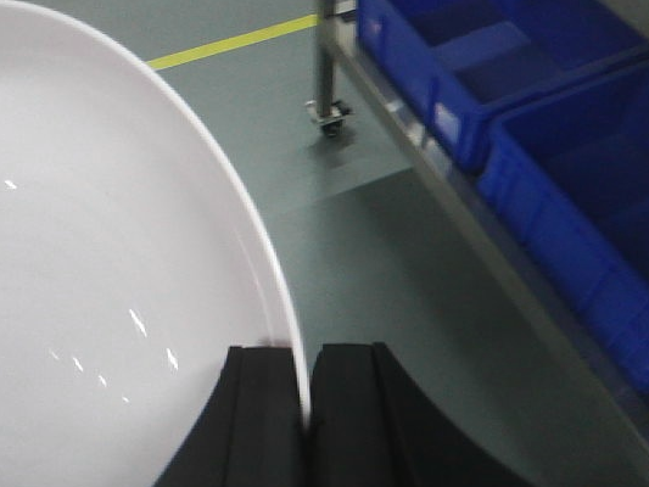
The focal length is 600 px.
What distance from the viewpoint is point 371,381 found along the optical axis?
0.352 ft

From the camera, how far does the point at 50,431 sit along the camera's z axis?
16.7 cm

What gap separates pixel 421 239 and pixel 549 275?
55.8 centimetres

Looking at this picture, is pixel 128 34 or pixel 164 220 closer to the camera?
pixel 164 220

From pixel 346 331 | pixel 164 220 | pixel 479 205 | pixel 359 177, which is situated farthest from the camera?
pixel 359 177

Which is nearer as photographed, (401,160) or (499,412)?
(499,412)

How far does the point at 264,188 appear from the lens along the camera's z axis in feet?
5.139

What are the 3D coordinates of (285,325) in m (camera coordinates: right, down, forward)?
(-0.008, 0.017, 0.122)

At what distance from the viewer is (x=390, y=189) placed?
5.121ft

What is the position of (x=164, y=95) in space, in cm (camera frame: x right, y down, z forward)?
(-3.5, -3.2, 12.9)

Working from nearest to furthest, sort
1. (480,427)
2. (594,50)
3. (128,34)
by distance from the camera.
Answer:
1. (594,50)
2. (480,427)
3. (128,34)

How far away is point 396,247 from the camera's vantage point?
145.6 centimetres

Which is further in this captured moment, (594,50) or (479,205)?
(594,50)

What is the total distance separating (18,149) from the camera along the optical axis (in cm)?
16.4

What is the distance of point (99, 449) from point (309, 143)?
1.534 m

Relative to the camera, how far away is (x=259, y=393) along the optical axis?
0.103 m

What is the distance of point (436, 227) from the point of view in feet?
4.893

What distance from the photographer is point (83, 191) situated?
0.161 meters

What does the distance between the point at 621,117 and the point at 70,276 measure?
1.085 m

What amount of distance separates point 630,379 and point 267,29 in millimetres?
1567

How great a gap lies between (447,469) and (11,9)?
13.9 cm

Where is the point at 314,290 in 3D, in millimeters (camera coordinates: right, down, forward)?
(-23, 108, 1389)

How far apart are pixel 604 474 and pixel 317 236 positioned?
0.770 metres
